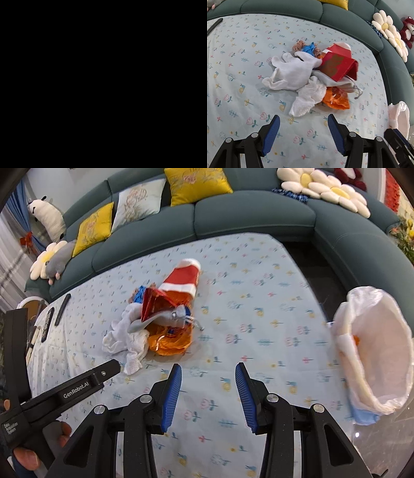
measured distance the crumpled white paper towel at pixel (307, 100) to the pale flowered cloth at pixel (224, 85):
192 millimeters
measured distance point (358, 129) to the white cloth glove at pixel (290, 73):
216 millimeters
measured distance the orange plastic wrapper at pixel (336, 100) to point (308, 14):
700 millimeters
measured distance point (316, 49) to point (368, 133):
279 millimeters
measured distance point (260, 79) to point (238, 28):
253 millimeters
